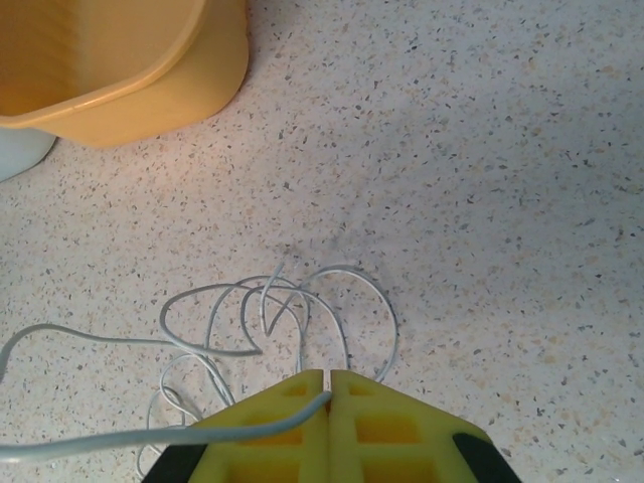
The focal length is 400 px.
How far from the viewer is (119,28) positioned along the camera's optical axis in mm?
284

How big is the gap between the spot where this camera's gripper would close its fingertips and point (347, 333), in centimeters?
10.9

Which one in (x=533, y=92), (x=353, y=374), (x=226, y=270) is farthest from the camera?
(x=226, y=270)

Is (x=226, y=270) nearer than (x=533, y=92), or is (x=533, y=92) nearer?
(x=533, y=92)

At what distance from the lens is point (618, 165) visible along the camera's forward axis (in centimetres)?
17.3

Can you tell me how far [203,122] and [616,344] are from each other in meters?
0.249

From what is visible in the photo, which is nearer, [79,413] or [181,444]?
[181,444]

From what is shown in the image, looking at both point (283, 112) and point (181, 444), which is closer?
point (181, 444)

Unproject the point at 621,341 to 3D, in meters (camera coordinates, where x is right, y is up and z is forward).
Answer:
(0.125, -0.040, 0.163)

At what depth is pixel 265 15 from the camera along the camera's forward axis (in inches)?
9.78

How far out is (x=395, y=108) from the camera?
211mm

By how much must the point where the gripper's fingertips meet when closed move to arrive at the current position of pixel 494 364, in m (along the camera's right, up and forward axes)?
(0.076, -0.019, 0.084)

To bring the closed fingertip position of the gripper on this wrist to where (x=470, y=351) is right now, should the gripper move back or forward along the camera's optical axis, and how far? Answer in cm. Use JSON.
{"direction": "forward", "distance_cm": 8.8}

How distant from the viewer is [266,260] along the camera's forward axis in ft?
0.730

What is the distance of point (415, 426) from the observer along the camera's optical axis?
0.069 metres

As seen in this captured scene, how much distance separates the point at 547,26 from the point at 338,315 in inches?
6.97

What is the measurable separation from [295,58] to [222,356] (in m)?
0.180

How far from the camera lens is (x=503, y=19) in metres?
0.199

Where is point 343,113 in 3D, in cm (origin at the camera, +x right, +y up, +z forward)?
(1.1, 7.4, 22.0)

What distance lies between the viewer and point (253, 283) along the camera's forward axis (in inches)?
8.78

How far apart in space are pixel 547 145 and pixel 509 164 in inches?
0.74

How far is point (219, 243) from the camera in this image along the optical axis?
23.4 centimetres

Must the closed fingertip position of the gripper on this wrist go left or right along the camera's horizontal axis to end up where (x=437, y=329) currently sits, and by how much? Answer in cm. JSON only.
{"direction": "right", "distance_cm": 5.3}

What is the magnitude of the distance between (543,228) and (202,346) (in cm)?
18.9

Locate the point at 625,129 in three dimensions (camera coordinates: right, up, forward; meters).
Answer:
(0.135, 0.052, 0.174)

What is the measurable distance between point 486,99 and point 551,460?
0.551ft

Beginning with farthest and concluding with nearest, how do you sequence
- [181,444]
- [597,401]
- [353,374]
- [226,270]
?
1. [226,270]
2. [597,401]
3. [353,374]
4. [181,444]
